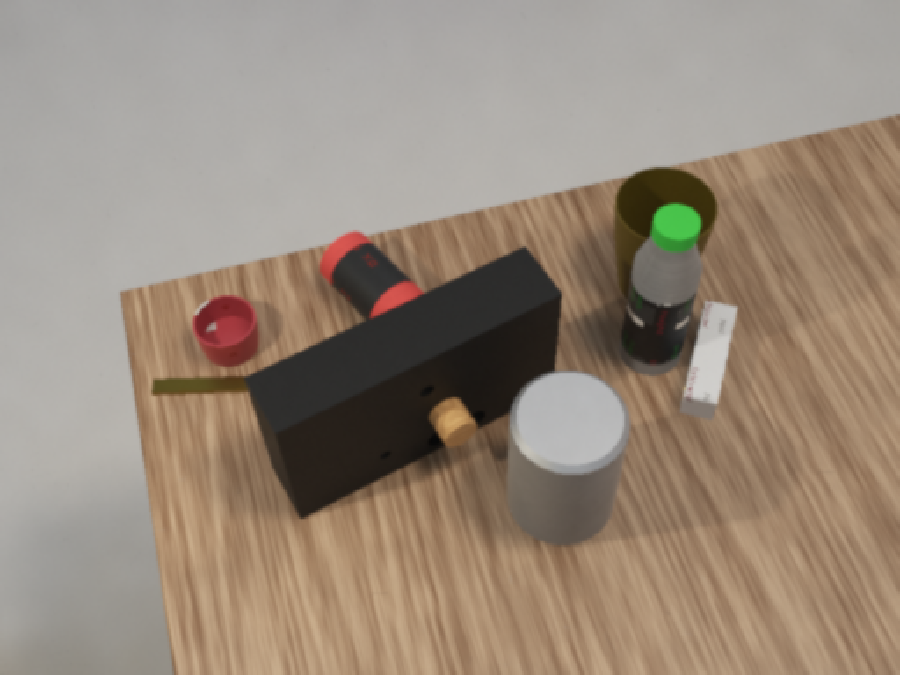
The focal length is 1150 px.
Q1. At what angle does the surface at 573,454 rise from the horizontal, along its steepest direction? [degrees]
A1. 0 degrees

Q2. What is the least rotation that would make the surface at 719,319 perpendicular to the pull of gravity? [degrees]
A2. 0 degrees

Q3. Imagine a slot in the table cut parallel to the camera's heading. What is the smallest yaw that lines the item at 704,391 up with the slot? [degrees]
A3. 19 degrees

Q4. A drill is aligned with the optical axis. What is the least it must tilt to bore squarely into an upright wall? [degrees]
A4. 55 degrees

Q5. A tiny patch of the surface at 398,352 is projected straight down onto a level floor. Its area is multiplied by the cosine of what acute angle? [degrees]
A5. 0 degrees

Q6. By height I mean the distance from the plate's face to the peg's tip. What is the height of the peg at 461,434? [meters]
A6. 0.02 meters

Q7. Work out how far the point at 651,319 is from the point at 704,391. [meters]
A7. 0.07 meters

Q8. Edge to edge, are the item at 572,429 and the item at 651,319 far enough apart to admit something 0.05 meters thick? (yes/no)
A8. yes

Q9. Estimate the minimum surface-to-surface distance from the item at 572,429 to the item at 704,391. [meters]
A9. 0.08 meters

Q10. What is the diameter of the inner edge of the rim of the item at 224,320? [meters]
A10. 0.04 meters

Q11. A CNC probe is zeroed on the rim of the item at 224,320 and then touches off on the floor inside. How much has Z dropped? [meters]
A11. 0.02 meters

